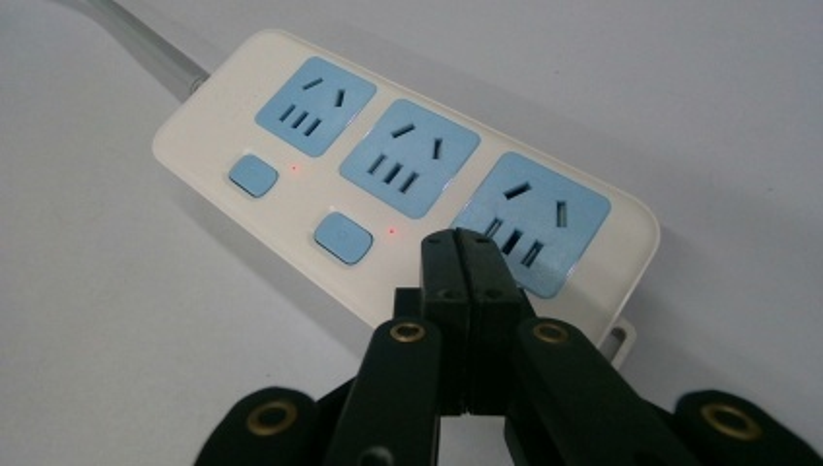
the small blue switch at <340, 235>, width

I'd estimate 11 mm.

